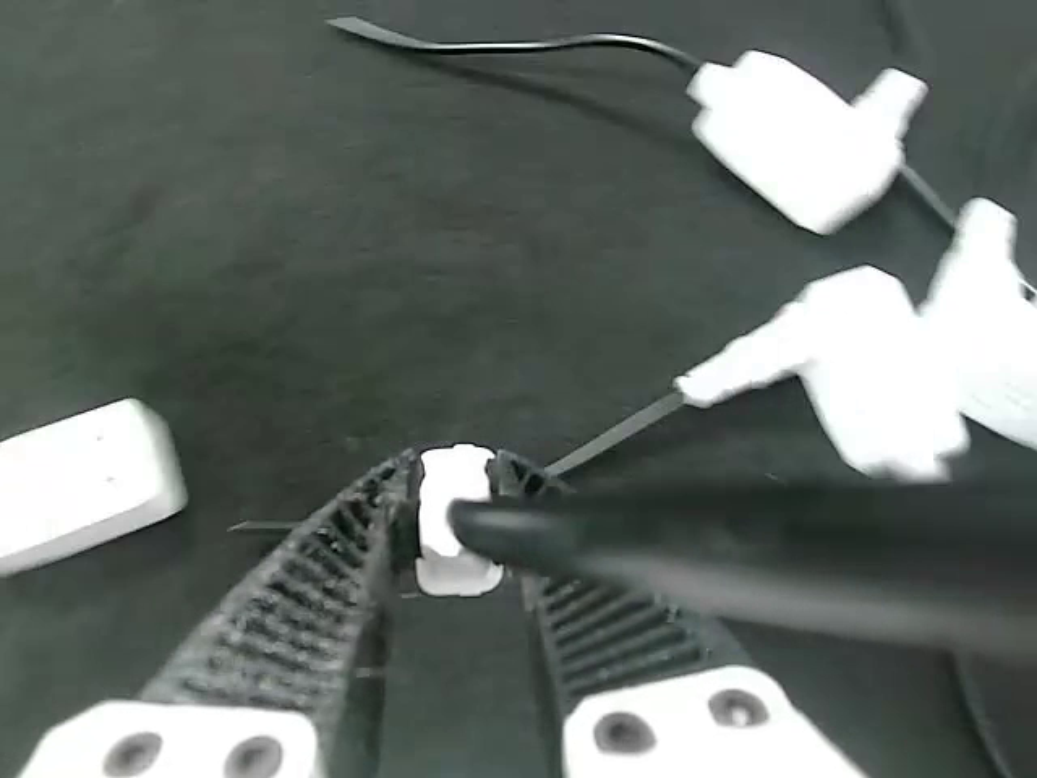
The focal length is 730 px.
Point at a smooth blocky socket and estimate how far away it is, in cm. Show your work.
Position in the image: (83, 485)
Endpoints: (56, 421), (99, 544)
Size in the image = sqrt((99 - 56)^2 + (544 - 421)^2) = 130 px
Real size ≈ 3.3 cm
Depth = focal length * real size / size in the image = 730 * 3.3 / 130 = 18.5 cm
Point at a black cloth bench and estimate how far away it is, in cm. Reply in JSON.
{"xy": [242, 243], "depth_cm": 23.0}
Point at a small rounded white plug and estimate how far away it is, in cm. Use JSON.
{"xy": [438, 496], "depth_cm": 12.1}
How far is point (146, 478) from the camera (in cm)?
18.6
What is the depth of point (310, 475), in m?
0.203
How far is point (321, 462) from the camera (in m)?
0.205
